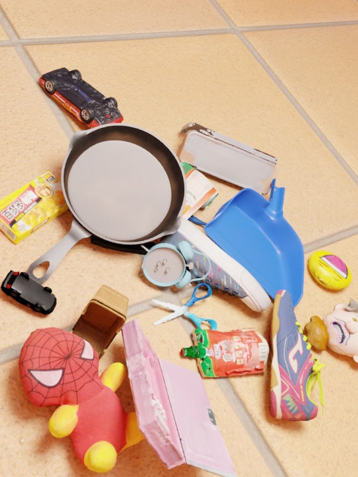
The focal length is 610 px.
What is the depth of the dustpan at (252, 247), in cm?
120.1
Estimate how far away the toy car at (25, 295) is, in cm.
96.1
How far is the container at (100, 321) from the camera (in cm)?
94.1
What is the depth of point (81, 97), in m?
1.222
